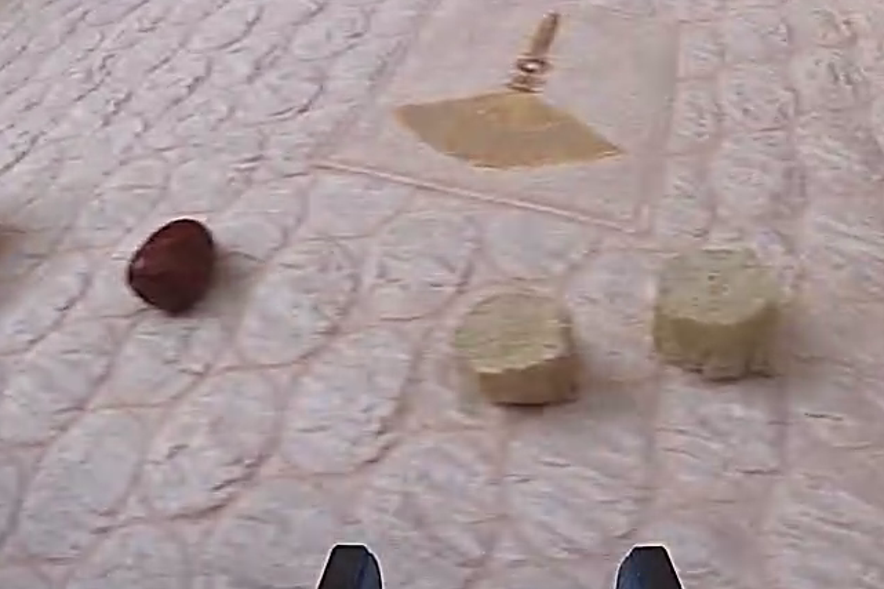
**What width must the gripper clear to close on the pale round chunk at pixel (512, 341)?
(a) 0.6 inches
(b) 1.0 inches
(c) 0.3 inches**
b

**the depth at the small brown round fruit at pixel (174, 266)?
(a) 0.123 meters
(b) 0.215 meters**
b

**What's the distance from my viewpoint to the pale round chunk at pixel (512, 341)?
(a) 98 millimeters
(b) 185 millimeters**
b

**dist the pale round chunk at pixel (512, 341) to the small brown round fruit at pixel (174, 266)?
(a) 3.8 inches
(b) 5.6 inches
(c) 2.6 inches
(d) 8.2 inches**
a

